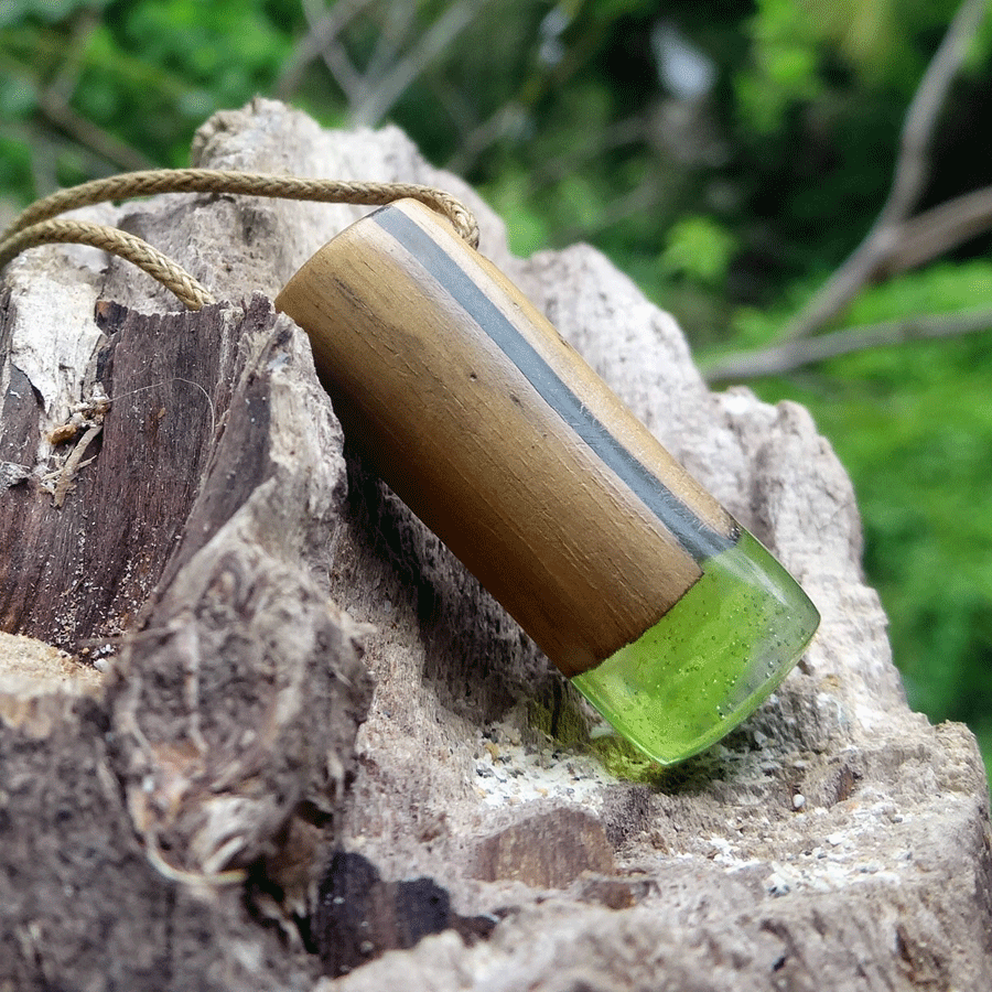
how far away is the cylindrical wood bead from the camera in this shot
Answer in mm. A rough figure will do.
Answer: 102
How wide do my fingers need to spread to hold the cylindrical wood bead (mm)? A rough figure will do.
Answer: 15
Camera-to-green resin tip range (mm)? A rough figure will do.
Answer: 102
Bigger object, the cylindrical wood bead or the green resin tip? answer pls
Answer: cylindrical wood bead
